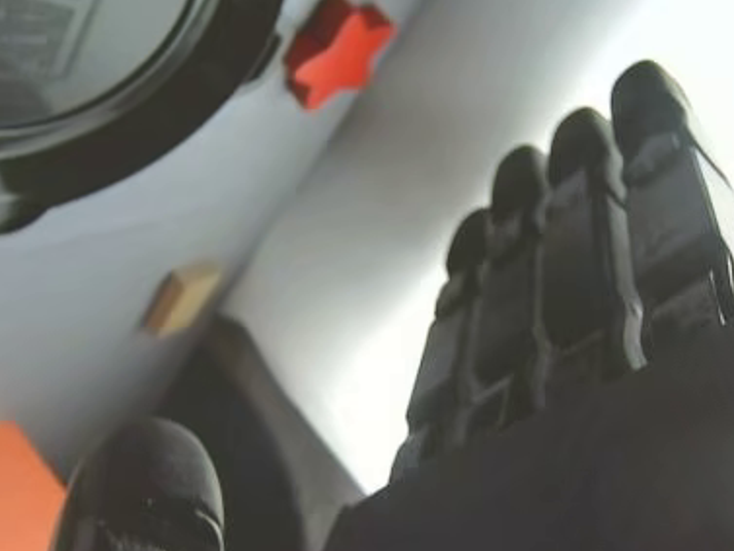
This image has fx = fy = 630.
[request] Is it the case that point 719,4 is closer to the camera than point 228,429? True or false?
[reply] True
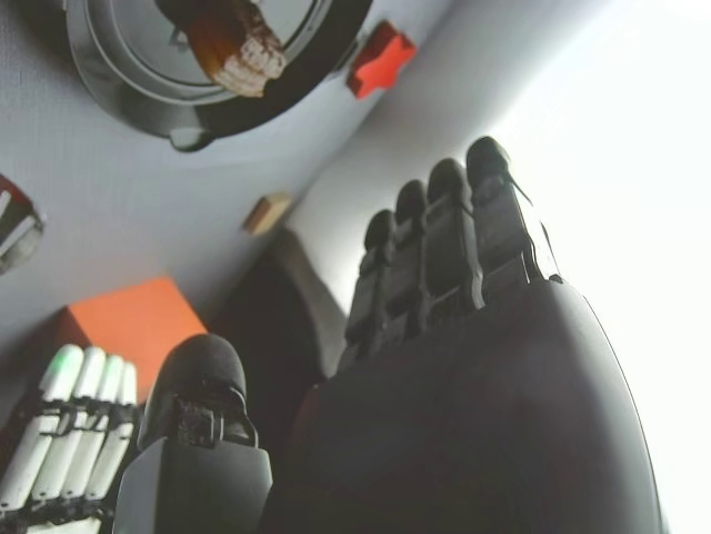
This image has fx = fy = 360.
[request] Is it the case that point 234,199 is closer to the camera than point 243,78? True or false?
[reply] False
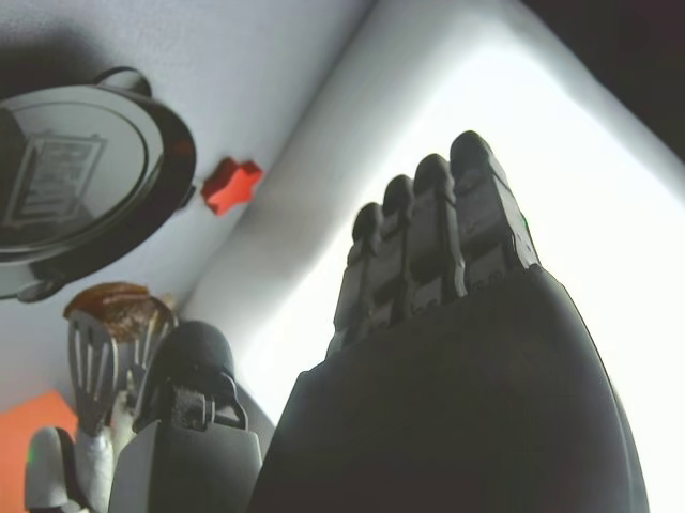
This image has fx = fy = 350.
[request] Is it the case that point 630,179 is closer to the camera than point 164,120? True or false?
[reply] False
